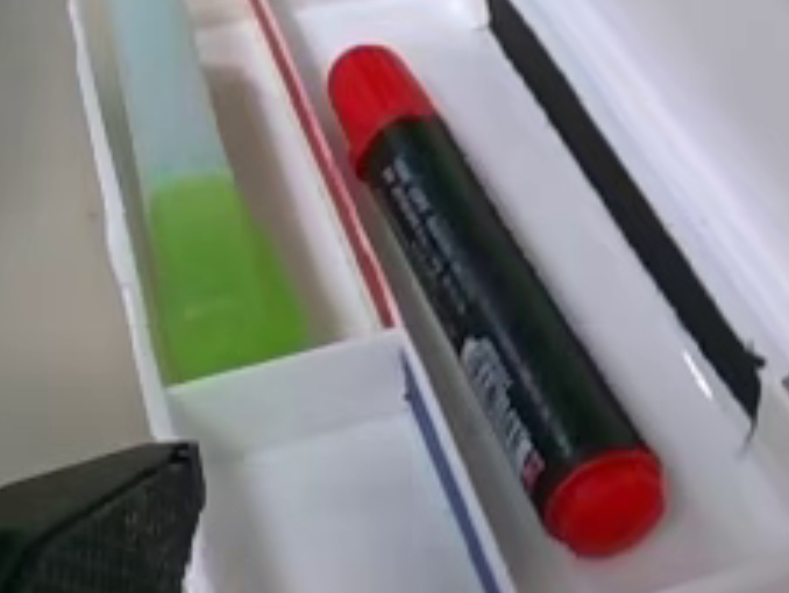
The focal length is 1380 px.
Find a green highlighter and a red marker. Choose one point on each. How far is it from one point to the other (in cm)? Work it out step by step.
Green highlighter: pixel (186, 179), depth ≈ 20.6 cm
Red marker: pixel (493, 305), depth ≈ 19.1 cm
Gap in the image plane ≈ 5.1 cm
Depth gap = 20.6 - 19.1 = 1.5 cm
Total distance = sqrt(gap in the image plane^2 + depth gap^2) = sqrt(5.1^2 + 1.5^2) = 5.3 cm
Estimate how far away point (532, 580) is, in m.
0.17
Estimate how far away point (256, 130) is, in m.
0.24
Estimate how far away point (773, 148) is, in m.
0.19
